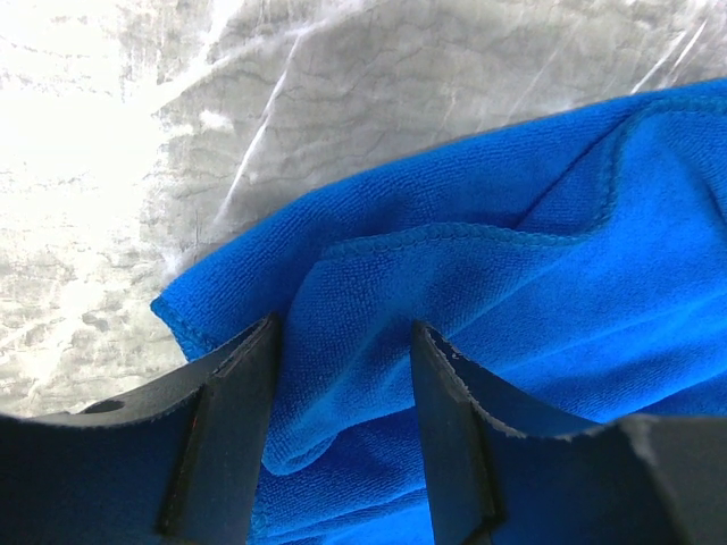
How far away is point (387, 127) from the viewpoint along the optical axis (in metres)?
0.136

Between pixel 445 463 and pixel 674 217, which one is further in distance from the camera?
pixel 674 217

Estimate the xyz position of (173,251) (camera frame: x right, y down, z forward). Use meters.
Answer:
(-0.060, -0.008, 0.141)

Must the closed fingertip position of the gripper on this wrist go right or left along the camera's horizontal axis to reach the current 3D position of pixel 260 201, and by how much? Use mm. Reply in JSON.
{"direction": "left", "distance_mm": 26}

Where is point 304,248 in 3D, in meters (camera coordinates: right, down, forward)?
(-0.017, -0.008, 0.136)

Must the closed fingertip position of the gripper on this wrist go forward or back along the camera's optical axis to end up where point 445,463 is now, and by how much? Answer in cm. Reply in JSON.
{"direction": "back", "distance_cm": 6.1}

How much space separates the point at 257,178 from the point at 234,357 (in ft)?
0.187

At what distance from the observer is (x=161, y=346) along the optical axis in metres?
0.158

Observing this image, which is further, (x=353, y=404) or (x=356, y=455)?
(x=356, y=455)

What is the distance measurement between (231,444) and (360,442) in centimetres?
9.8

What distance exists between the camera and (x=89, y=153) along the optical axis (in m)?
0.121

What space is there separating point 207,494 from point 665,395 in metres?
0.227

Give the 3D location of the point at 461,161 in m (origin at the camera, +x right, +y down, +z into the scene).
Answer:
(0.031, -0.035, 0.137)

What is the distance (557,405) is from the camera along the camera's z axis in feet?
0.687

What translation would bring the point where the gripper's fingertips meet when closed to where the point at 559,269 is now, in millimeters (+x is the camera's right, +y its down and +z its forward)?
(78, -20, 13)

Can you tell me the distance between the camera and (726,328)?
8.09 inches

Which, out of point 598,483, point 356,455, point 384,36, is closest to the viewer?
point 598,483

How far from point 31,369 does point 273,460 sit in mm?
89

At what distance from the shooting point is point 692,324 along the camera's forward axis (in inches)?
7.80

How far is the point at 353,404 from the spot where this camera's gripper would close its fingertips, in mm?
29

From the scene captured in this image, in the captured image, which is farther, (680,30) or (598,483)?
(680,30)

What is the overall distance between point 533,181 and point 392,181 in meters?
0.049

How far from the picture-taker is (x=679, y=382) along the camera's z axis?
0.218 m

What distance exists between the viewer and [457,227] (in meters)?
0.133

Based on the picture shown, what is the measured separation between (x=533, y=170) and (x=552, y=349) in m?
0.074

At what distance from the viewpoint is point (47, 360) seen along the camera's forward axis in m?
0.151

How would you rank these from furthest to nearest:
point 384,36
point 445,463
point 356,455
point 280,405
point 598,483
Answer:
point 356,455, point 280,405, point 384,36, point 445,463, point 598,483
